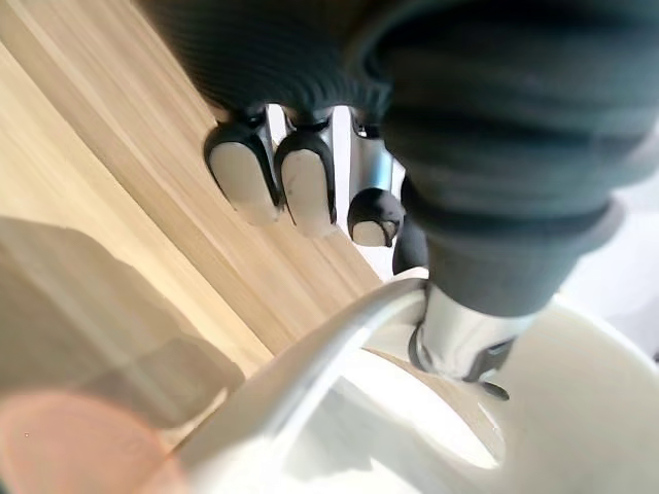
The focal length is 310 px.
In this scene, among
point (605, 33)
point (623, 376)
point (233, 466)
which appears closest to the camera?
point (605, 33)

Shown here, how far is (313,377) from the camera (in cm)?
6.3

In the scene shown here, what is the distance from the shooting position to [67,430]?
0.087 meters

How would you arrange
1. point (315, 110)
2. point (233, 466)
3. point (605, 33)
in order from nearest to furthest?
point (605, 33) < point (233, 466) < point (315, 110)

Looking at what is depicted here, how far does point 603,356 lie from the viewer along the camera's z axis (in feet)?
0.370

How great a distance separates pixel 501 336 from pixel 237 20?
8.7cm

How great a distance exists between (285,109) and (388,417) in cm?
14.3

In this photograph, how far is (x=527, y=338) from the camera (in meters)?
0.118

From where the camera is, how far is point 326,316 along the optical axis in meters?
0.142

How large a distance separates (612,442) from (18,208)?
0.224 m

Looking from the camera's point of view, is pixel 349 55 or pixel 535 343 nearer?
pixel 349 55

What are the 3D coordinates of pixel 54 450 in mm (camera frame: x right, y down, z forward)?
(-78, 53, 84)

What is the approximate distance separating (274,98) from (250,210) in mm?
37

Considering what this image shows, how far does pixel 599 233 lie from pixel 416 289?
39 mm

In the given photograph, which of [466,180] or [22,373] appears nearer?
[466,180]

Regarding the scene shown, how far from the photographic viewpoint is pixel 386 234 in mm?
100

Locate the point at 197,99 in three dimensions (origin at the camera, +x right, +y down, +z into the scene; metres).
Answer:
(-0.058, -0.064, 0.127)

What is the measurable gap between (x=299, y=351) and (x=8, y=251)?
0.300 feet

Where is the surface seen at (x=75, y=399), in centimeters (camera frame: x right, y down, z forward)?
(-7.6, 4.2, 9.0)

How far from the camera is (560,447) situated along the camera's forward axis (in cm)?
13.2

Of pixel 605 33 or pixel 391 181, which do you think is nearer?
pixel 605 33

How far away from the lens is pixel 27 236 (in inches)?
3.65

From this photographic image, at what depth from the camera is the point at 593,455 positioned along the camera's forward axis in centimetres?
12.4
